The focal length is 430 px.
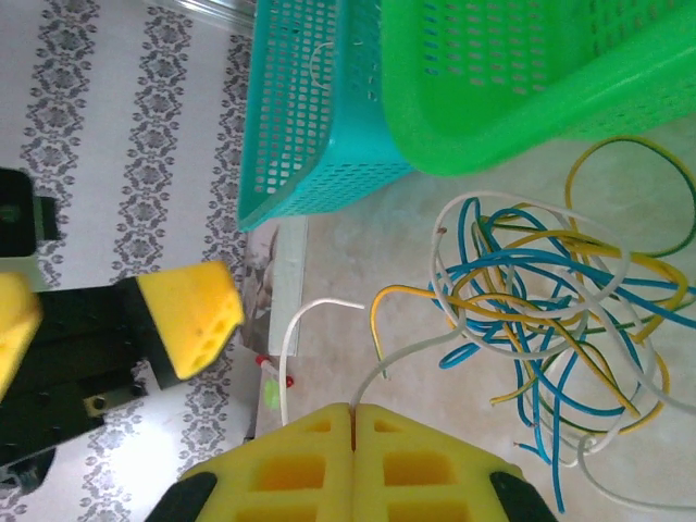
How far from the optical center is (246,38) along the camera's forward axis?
755 mm

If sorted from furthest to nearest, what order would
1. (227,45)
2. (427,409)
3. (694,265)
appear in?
(227,45) → (427,409) → (694,265)

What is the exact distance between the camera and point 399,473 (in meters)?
0.071

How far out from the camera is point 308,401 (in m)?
0.499

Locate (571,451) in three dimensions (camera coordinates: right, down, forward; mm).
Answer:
(107, 89, 203)

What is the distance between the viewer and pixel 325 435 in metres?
0.075

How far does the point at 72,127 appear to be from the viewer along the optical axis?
636 mm

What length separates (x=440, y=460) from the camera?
6.9cm

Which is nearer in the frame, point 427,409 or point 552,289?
point 552,289

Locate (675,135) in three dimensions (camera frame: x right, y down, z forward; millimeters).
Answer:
(137, -54, 177)

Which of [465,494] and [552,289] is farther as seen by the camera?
[552,289]

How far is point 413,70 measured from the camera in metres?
0.200

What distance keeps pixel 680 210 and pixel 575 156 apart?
60 millimetres

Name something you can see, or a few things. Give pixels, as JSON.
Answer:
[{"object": "white cable", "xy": [425, 344]}]

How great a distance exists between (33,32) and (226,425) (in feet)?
2.198

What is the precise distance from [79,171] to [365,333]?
1.735 feet

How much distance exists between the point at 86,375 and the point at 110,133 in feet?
1.923

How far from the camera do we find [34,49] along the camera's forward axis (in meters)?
0.617
